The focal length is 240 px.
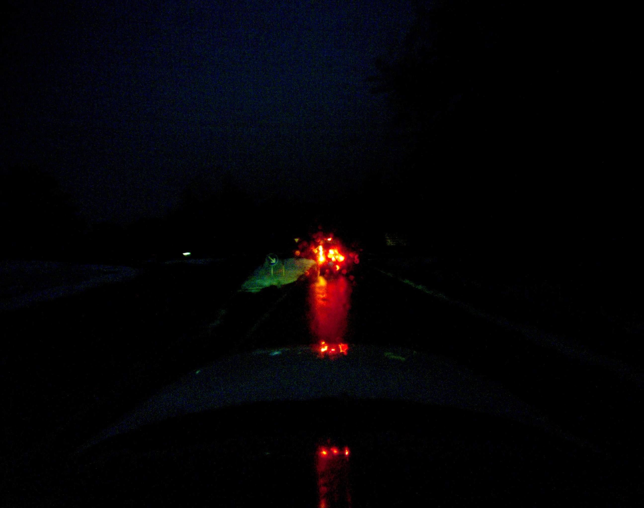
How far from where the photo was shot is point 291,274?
44.0 ft

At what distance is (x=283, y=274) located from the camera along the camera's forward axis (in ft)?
42.4

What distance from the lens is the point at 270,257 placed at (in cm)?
1194

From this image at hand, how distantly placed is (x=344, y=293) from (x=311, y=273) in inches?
283

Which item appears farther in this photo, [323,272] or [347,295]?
[323,272]

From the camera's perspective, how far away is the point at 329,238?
1113 inches

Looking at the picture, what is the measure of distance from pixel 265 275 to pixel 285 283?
1.32 meters

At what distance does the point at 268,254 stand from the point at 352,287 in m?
4.59

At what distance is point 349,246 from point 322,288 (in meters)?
60.9

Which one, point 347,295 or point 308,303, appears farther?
point 347,295

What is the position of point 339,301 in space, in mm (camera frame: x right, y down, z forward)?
(397, 1455, 7205)

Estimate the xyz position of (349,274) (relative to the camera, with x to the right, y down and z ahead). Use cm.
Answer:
(151, 139, 1559)

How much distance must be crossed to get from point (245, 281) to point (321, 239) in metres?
17.5

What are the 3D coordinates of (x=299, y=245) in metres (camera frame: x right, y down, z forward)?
(-3.81, -0.97, 33.36)

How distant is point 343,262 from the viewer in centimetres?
1590

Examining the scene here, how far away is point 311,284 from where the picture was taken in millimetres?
10756

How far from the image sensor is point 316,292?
8805 millimetres

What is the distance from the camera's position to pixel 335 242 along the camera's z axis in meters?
28.4

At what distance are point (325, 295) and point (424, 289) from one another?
156 inches

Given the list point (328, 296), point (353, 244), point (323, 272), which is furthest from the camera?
point (353, 244)

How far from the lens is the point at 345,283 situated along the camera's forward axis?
35.6 feet

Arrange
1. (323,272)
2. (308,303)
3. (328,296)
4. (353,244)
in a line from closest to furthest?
(308,303)
(328,296)
(323,272)
(353,244)

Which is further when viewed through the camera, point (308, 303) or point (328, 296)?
point (328, 296)
